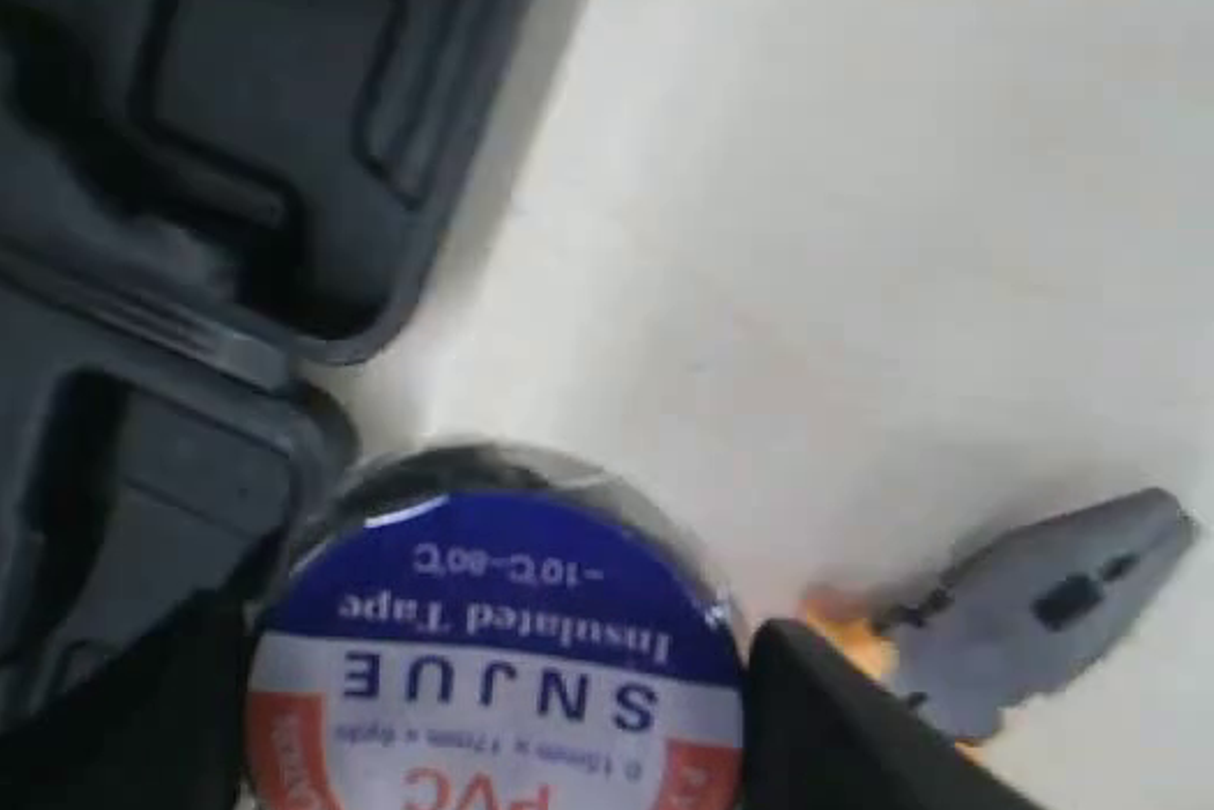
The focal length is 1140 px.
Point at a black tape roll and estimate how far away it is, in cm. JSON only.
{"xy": [498, 697], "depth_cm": 11.5}
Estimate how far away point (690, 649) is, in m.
0.113
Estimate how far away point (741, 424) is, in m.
0.207
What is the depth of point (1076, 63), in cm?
18.6
